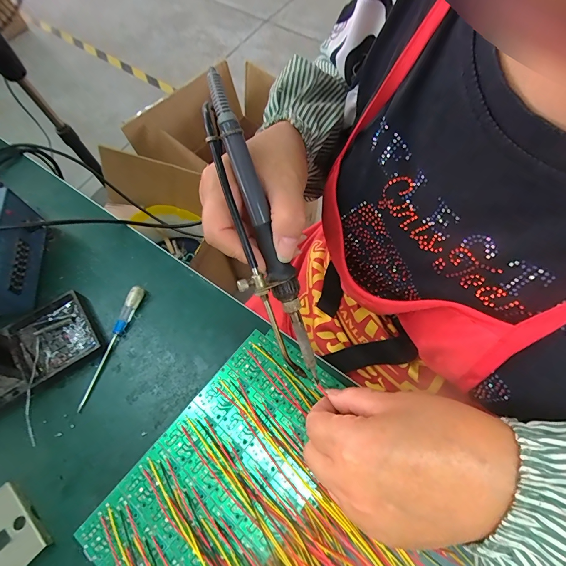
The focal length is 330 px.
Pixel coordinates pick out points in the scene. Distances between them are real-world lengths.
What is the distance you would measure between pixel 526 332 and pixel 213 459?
0.672 feet

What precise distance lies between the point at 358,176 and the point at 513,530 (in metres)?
0.208

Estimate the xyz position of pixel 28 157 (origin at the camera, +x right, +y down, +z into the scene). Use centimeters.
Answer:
(-35.5, -17.5, 46.7)

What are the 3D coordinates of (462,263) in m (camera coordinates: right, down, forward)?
(0.103, -0.011, 0.193)

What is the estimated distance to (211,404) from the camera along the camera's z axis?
0.797 ft

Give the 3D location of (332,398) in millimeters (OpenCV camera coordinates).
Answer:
(33, 78, 224)

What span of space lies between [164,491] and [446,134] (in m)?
0.279

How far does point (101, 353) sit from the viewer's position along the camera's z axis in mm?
327

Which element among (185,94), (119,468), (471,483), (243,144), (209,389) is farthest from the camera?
(185,94)

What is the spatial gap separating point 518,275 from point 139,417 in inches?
12.41

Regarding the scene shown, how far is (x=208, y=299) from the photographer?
35.7 centimetres

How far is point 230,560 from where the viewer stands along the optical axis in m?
0.205

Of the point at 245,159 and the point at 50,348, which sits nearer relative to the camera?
the point at 245,159

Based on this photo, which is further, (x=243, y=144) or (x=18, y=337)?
(x=18, y=337)

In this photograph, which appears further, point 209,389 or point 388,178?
point 209,389

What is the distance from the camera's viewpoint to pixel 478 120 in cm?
16.4

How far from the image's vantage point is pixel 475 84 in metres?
0.164

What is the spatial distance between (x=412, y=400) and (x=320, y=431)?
0.170ft

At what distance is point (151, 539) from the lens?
211mm

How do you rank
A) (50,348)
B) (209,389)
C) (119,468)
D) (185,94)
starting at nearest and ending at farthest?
(209,389), (119,468), (50,348), (185,94)

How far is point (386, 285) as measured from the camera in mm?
241

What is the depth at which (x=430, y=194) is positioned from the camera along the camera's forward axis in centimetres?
20.1

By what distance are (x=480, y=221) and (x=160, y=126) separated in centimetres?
104.6
